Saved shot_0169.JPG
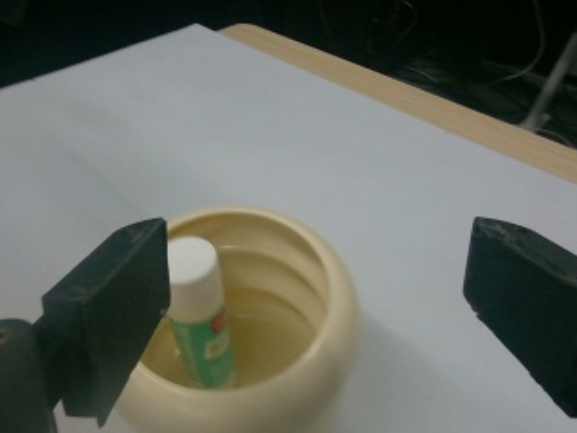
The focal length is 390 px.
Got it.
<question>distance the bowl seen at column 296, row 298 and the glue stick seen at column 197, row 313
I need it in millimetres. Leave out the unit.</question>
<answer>55</answer>
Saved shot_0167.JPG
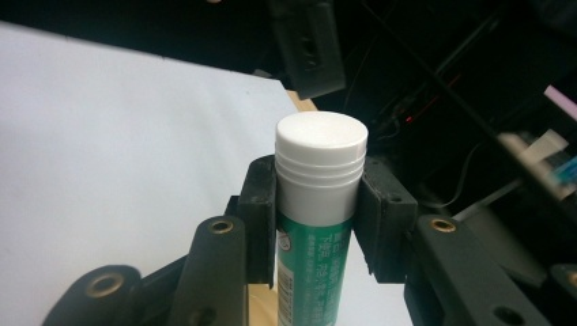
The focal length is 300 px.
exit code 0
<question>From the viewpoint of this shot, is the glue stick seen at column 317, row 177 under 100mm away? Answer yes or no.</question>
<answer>yes</answer>
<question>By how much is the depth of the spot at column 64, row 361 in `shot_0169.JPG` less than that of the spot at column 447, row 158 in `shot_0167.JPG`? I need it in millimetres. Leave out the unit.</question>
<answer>1411</answer>
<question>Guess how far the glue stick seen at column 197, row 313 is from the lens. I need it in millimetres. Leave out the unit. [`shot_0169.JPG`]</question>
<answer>153</answer>
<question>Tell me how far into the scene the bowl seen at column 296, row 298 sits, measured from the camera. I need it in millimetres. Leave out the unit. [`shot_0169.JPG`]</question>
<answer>191</answer>
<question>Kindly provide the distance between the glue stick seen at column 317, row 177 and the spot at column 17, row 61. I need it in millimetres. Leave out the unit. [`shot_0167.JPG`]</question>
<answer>419</answer>
